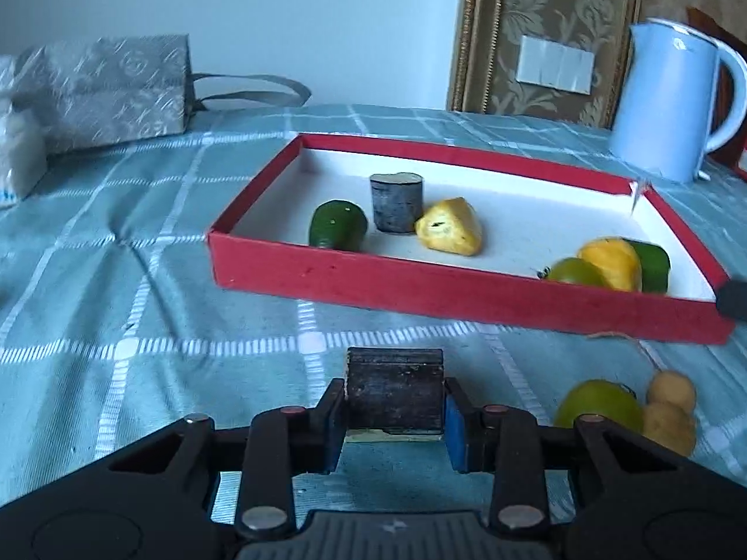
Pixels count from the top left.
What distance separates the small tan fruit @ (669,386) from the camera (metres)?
0.167m
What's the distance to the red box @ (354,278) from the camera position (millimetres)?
210mm
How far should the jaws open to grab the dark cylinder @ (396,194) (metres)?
0.032m
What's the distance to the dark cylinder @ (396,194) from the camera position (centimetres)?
27.3cm
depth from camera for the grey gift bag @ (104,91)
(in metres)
0.374m
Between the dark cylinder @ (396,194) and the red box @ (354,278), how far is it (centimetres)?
8.5cm
